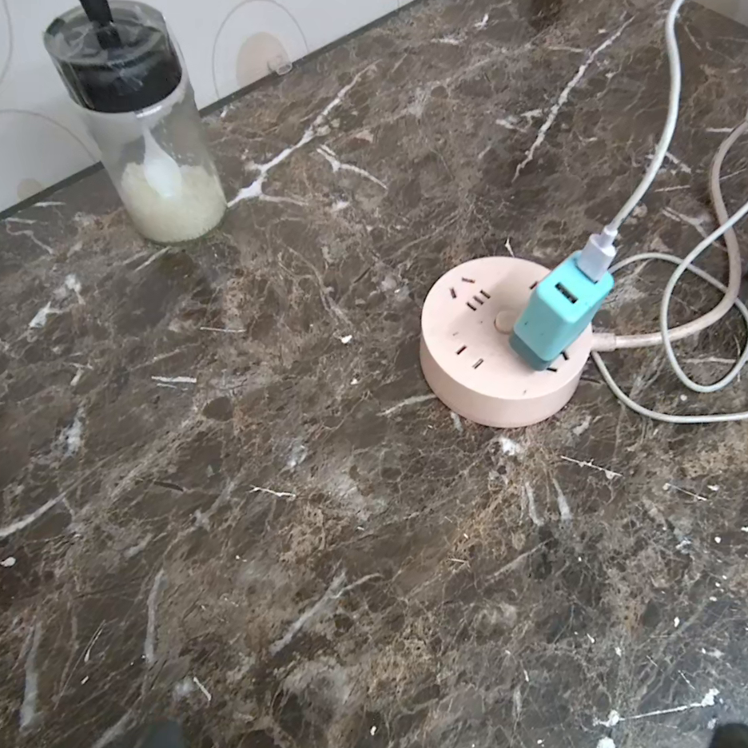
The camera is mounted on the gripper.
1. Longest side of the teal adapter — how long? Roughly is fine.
51 millimeters
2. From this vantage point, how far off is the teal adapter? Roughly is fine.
262 millimeters
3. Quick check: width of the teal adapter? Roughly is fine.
30 millimeters
